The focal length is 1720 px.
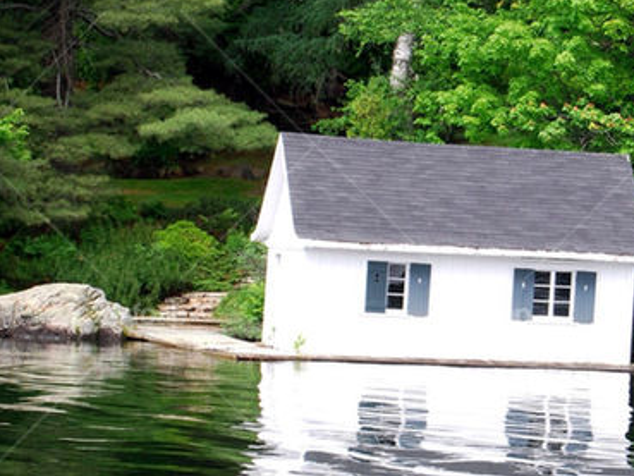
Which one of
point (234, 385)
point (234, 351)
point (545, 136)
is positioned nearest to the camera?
point (234, 385)

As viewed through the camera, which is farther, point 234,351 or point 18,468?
point 234,351

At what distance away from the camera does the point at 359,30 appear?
157 ft

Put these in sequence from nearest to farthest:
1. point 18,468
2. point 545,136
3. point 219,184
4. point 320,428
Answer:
point 18,468, point 320,428, point 545,136, point 219,184

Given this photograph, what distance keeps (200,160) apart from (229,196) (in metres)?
5.87

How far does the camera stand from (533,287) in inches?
1482

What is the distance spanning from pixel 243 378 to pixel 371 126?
16957mm

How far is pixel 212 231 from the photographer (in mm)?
49392

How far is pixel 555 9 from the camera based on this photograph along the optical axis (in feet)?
144

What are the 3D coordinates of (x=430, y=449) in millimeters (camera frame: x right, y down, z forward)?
(1412, 2635, 21379)

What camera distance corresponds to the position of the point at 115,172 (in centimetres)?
5619

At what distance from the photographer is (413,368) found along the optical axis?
35.1 meters

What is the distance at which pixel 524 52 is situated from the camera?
44.1 meters

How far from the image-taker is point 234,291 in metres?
44.4

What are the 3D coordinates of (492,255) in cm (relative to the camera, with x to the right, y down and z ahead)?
(380, 37, 3716)

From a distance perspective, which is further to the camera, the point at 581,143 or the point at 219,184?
the point at 219,184

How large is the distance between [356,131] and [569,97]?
19.6 ft

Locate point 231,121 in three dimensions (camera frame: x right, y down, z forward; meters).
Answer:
(-2.25, -3.08, 45.60)

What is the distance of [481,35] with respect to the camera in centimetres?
4545

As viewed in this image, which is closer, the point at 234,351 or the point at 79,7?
the point at 234,351

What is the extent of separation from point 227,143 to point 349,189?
871cm

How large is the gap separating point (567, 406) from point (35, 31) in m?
25.3

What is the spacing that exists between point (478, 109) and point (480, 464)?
81.1ft
